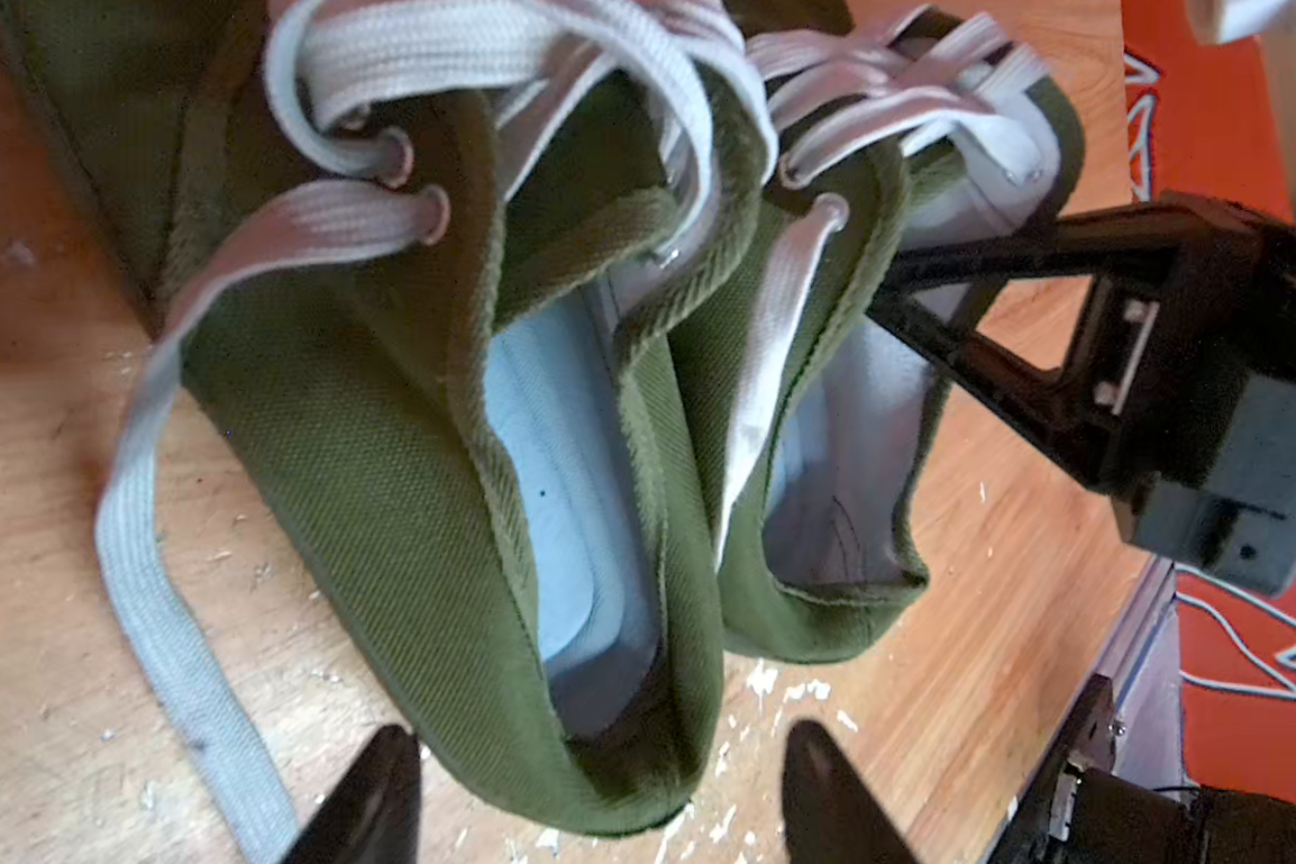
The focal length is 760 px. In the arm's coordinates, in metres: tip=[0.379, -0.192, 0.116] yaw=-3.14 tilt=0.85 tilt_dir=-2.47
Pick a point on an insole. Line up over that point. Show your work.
Insole: pixel (596, 506)
Going straight down, the gripper lands at: (392, 633)
Offset right in the picture: about 0.059 m
Offset up in the picture: about 0.012 m
Picture right, in the arm's axes = (cos(yaw), sin(yaw)) = (cos(-3.14), sin(-3.14)) = (-1.000, -0.002)
Picture up, in the arm's axes = (-sin(yaw), cos(yaw)) = (0.002, -1.000)
Move = offset right * picture right + offset up * picture up = 0.059 * (-1.000, -0.002) + 0.012 * (0.002, -1.000) = (-0.059, -0.012) m
New position = tip + move = (0.379, -0.192) + (-0.059, -0.012) = (0.320, -0.204) m
Length of the move = sqrt((-0.059)^2 + (-0.012)^2) = 0.060 m
Lined up to begin with (within 0.02 m)? 0.060 >= 0.02, so no
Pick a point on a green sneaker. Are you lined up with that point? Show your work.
Green sneaker: pixel (417, 225)
Going straight down, the gripper lands at: (392, 633)
Offset right in the picture: about -0.012 m (measured in the arm's xy plane; from this camera angle, the point appears right of the landing spot)
Offset up in the picture: about 0.066 m
Picture right, in the arm's axes = (cos(yaw), sin(yaw)) = (cos(-3.14), sin(-3.14)) = (-1.000, -0.002)
Picture up, in the arm's axes = (-sin(yaw), cos(yaw)) = (0.002, -1.000)
Move = offset right * picture right + offset up * picture up = -0.012 * (-1.000, -0.002) + 0.066 * (0.002, -1.000) = (0.012, -0.066) m
New position = tip + move = (0.379, -0.192) + (0.012, -0.066) = (0.391, -0.258) m
Length of the move = sqrt(0.012^2 + (-0.066)^2) = 0.067 m
Lined up (within 0.02 m)? 0.067 >= 0.02, so no
